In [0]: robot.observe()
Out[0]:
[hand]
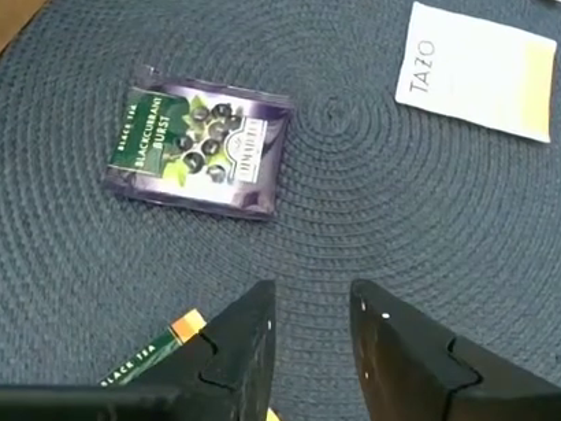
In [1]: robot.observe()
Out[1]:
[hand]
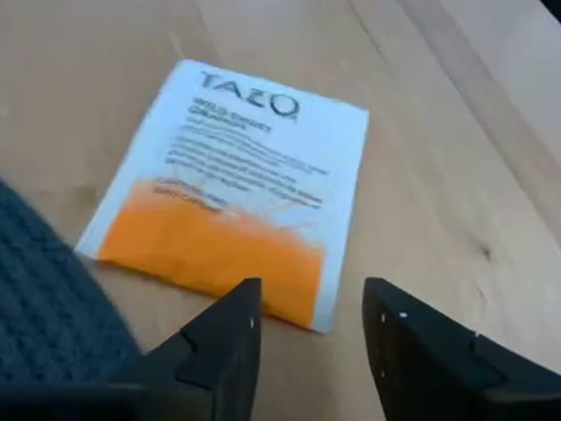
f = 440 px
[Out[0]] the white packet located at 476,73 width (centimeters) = 8.1
